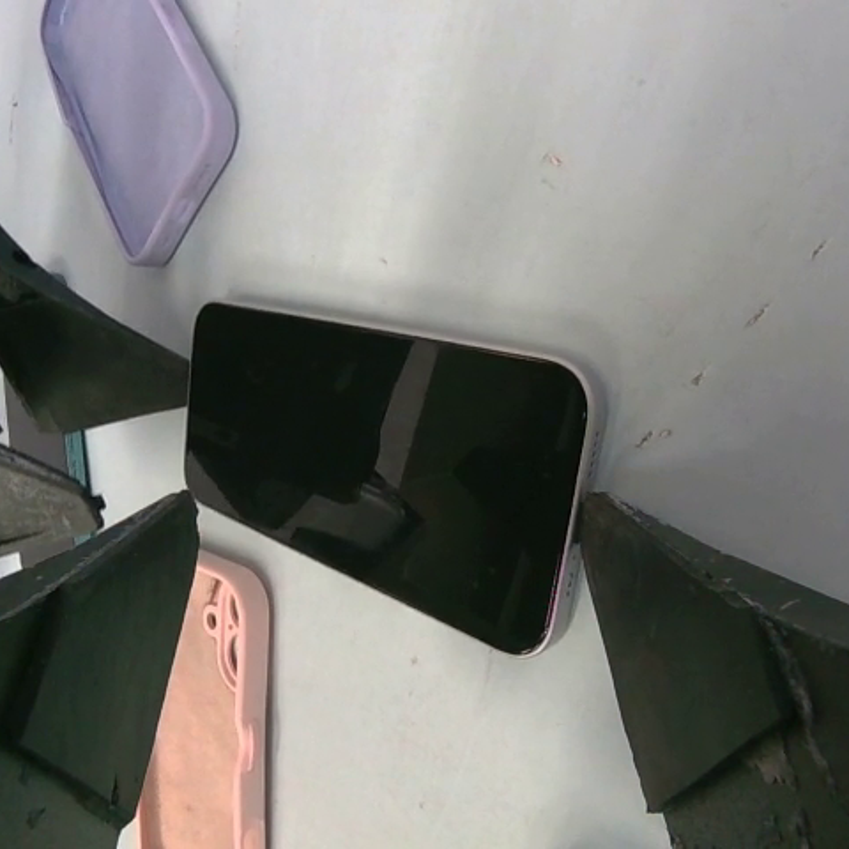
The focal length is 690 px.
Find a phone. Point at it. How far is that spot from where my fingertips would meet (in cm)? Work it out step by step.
Where the fingertips would meet: at (389, 507), depth ≈ 14.9 cm
Phone: at (420, 464), depth ≈ 18.3 cm
Ahead = object depth - fingertip depth = 18.3 - 14.9 = 3.4 cm
Right of the fingertips ≈ 0.8 cm
Down from the fingertips ≈ -0.7 cm
Distance = √(ahead² + right² + down²) = √(3.4² + 0.8² + (-0.7)²) = 3.6 cm
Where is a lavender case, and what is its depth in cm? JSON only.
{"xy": [142, 96], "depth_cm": 26.3}
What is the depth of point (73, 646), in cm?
9.3
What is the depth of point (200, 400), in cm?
24.0
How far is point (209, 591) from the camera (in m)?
0.251
